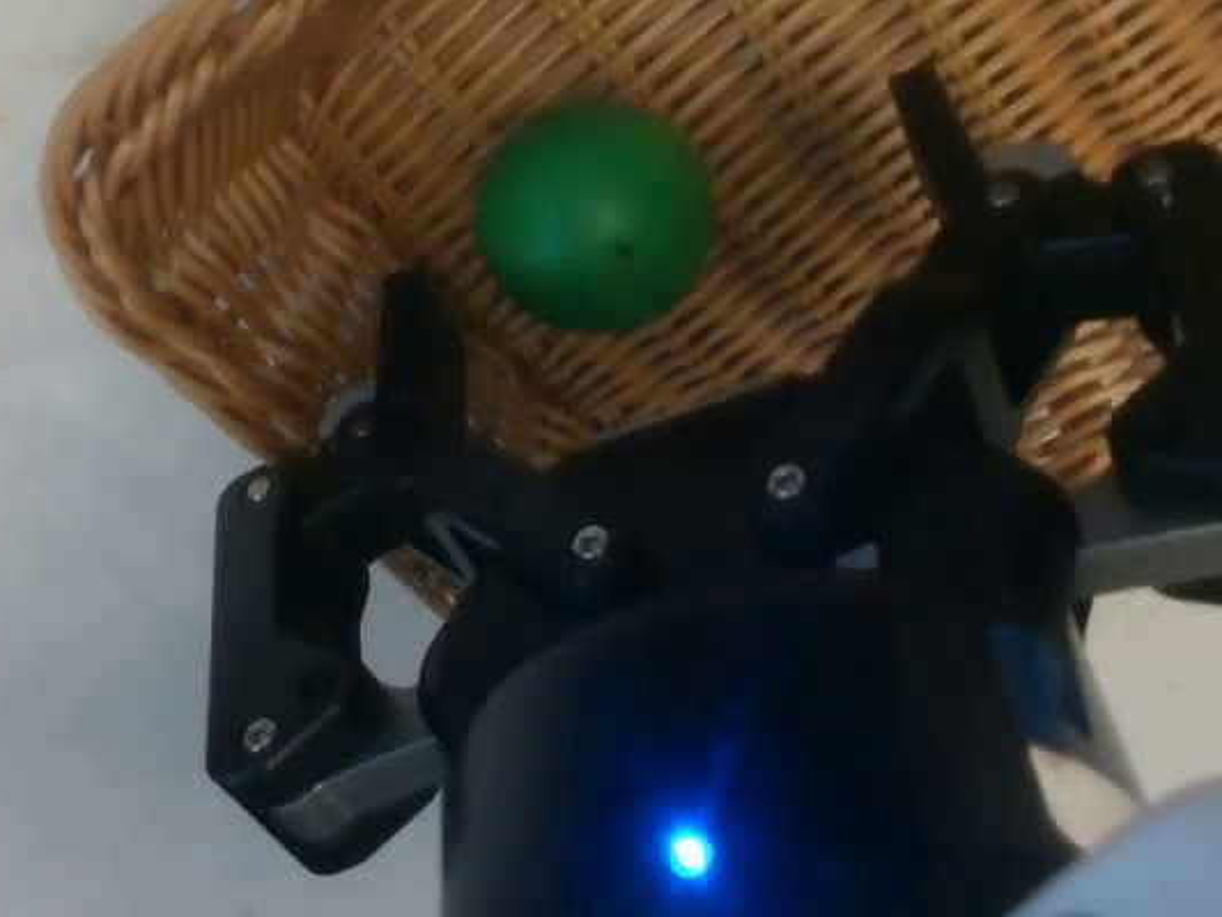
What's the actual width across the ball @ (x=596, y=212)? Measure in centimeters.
Close to 4.5 centimeters.

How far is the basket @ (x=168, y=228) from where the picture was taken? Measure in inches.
Maybe 9.8 inches.

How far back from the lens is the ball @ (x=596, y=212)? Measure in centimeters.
Depth: 24.6 centimeters.

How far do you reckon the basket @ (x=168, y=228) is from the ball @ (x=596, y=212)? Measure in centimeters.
Around 7.6 centimeters.

